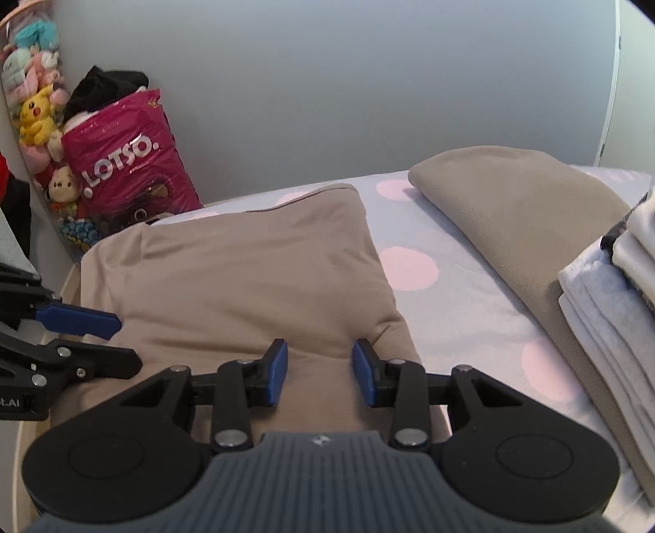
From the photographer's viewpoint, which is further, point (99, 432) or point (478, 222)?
point (478, 222)

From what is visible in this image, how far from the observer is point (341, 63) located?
103.0cm

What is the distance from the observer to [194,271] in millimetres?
162

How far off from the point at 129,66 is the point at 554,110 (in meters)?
2.193

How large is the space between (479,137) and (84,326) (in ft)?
5.627

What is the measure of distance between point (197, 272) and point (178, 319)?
0.033 metres

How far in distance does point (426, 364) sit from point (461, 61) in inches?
56.99

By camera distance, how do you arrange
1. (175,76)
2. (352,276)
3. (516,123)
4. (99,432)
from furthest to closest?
(516,123) > (175,76) > (352,276) > (99,432)

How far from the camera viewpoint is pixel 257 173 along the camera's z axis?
4.290 feet

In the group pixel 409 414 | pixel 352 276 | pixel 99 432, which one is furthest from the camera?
pixel 352 276

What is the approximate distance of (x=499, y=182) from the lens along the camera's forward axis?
334mm

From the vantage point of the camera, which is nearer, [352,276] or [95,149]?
[352,276]

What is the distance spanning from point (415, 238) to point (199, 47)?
1.147 m

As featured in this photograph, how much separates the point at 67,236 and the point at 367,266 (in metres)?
1.454

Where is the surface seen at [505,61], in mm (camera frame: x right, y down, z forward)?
(910, -1068, 1043)

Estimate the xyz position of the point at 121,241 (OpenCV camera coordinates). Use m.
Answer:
(-0.159, -0.029, 0.207)

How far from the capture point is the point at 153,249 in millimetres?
201

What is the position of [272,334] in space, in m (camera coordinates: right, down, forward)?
(-0.022, 0.025, 0.135)

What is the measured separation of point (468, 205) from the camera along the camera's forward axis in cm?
32.9

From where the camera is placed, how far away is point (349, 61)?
1028mm

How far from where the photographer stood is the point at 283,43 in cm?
93.7

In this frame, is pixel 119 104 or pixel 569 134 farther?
pixel 569 134

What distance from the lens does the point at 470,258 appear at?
1.043ft
